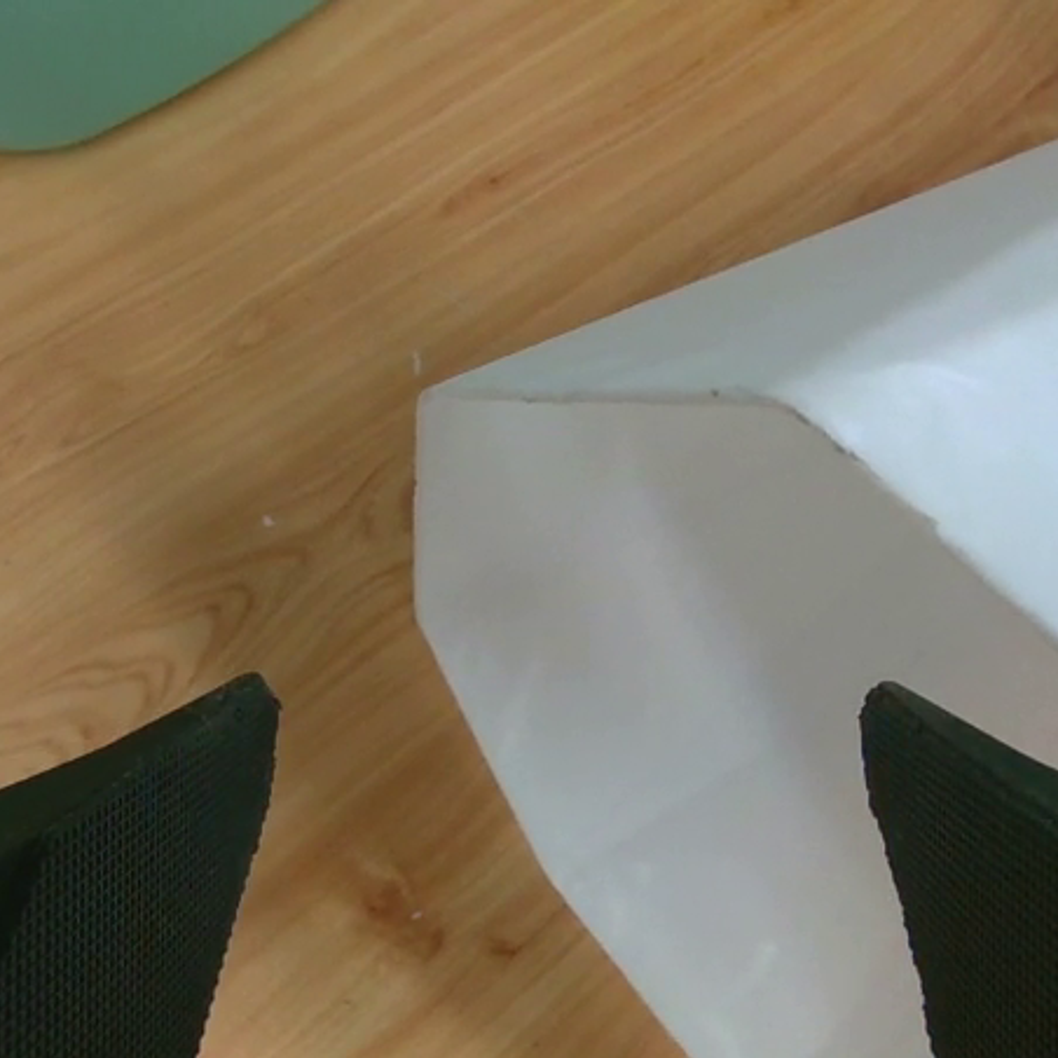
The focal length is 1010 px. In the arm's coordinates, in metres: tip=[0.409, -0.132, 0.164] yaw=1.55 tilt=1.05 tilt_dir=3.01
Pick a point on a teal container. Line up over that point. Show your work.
Teal container: pixel (17, 76)
Spot straight below the gripper: (471, 717)
Gap right in the picture ≈ -0.125 m
Gap up in the picture ≈ 0.155 m
Picture right, in the arm's axes = (cos(yaw), sin(yaw)) = (cos(1.55), sin(1.55)) = (0.021, 1.000)
Picture up, in the arm's axes = (-sin(yaw), cos(yaw)) = (-1.000, 0.021)
Move = gap right × picture right + gap up × picture up = -0.125 × (0.021, 1.000) + 0.155 × (-1.000, 0.021) = (-0.158, -0.122) m
Target = tip + move = (0.409, -0.132) + (-0.158, -0.122) = (0.251, -0.254) m
Distance to move = √((-0.158)² + (-0.122)²) = 0.200 m
Already lined up (within 0.02 m)? 0.200 ≥ 0.02, so no
